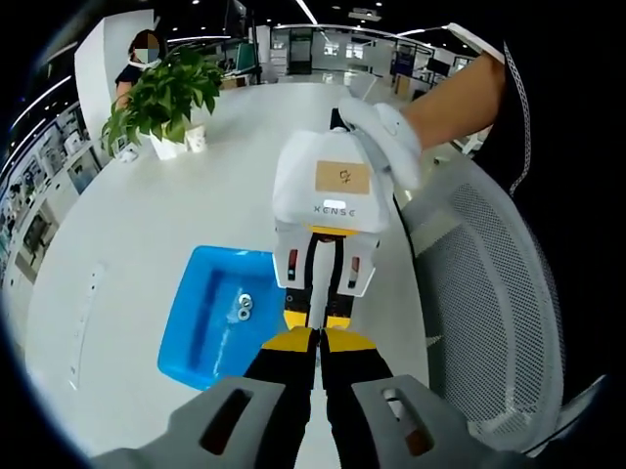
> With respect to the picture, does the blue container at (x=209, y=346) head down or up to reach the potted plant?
Up
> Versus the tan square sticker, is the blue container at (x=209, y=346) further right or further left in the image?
Left
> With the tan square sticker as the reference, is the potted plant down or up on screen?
Up
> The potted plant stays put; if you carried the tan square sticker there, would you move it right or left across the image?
Left
